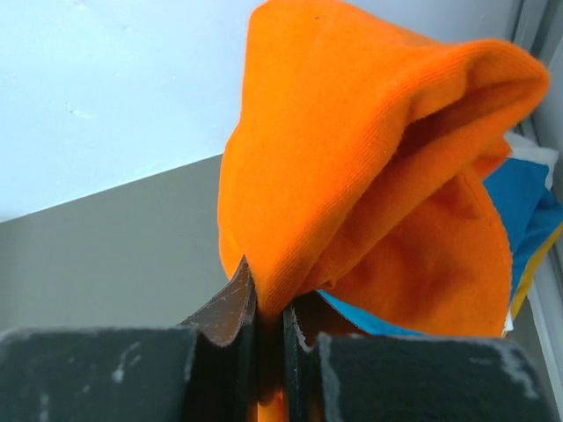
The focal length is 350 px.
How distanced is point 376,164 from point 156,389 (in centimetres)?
7.1

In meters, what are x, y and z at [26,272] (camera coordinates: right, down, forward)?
(-0.480, 0.110, 0.642)

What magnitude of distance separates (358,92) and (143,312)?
1.619 ft

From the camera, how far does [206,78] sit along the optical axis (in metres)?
0.34

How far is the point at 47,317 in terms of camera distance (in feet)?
1.94

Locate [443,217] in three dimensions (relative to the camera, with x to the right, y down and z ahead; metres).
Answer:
(0.065, 0.001, 0.138)

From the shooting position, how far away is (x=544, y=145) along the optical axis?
0.32m

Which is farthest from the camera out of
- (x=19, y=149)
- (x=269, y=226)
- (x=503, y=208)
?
(x=19, y=149)

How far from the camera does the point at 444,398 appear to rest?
31mm

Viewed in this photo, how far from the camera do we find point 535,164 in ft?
0.90

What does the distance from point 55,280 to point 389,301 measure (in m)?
0.64

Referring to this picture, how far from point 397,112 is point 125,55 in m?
0.29

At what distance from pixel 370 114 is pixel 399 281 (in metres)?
0.09

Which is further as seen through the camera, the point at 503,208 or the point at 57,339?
the point at 503,208

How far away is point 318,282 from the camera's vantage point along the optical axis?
4.09 inches

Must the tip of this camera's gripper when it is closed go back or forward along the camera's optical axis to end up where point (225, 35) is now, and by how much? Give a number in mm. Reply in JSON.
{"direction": "forward", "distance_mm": 135}

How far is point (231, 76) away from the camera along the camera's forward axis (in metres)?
0.34

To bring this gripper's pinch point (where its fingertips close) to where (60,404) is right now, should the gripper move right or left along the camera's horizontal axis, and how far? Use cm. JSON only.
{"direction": "left", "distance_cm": 1.6}

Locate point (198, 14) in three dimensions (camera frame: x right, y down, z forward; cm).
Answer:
(-6.3, -15.2, 26.0)

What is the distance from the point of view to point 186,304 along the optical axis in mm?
466

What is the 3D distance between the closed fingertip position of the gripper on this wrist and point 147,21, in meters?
0.23

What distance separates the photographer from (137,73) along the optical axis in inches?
12.59

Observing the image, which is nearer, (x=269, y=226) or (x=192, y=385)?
(x=192, y=385)

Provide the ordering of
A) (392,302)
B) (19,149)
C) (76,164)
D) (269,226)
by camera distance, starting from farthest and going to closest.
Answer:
(76,164) > (19,149) > (392,302) > (269,226)

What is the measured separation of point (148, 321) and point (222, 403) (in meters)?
0.50

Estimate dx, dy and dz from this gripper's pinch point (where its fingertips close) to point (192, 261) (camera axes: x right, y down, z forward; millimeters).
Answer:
(-119, 45, 324)

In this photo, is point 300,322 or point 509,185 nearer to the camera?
point 300,322
